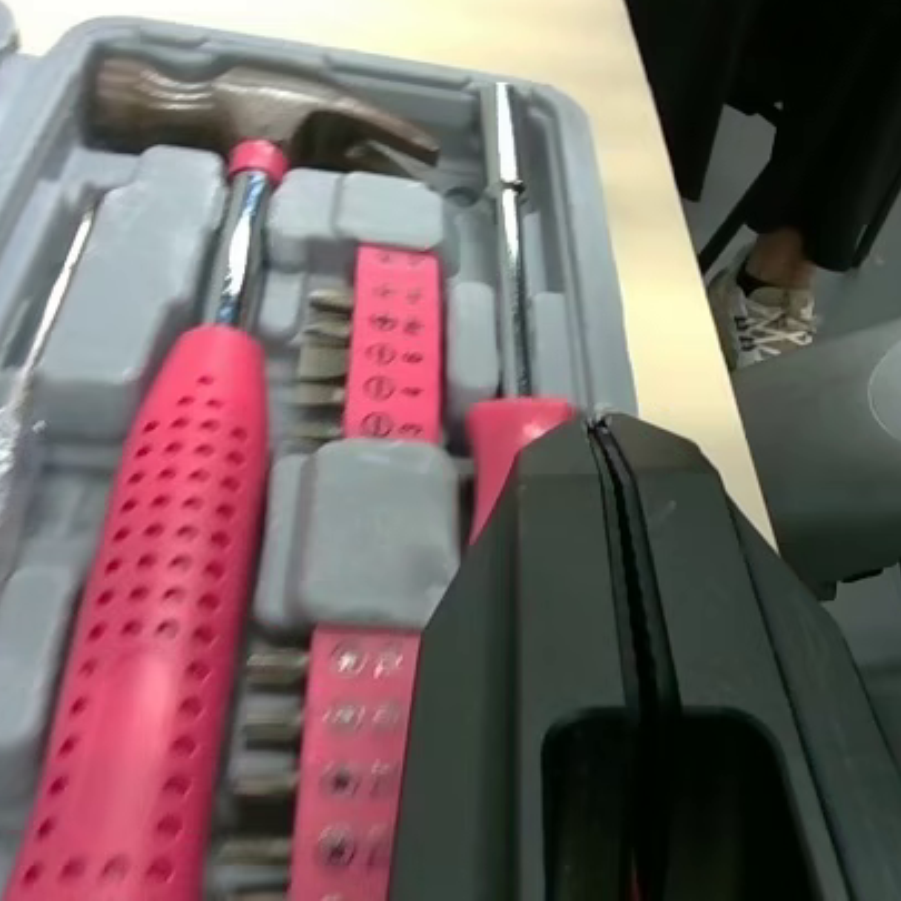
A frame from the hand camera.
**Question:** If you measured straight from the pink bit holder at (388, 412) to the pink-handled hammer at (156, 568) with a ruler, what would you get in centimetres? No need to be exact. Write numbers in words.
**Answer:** Four centimetres

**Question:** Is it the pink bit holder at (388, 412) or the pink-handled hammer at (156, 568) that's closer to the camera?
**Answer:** The pink-handled hammer

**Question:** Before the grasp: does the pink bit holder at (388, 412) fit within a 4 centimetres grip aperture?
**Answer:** Yep

